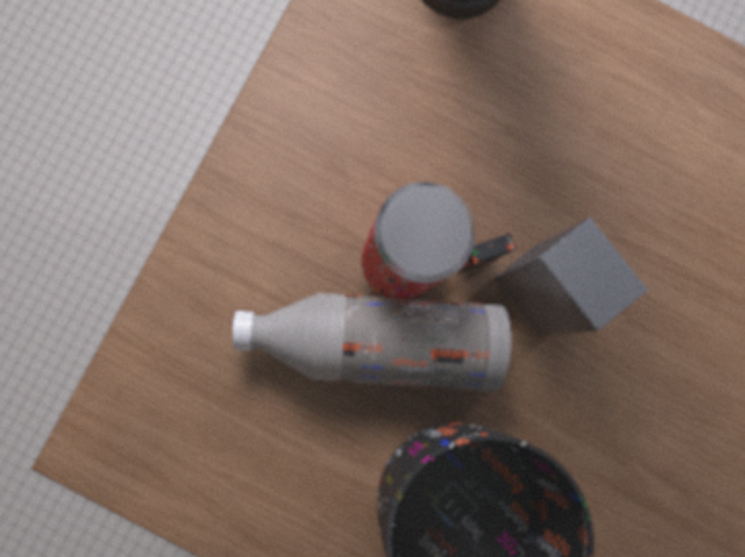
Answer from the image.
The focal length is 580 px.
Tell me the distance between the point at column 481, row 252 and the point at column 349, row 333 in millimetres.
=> 118 mm
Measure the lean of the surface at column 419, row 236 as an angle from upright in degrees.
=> 90 degrees
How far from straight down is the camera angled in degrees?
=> 10 degrees
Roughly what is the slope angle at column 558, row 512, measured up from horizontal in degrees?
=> 89 degrees
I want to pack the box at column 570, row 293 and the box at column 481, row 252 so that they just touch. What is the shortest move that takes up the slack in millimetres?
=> 11 mm
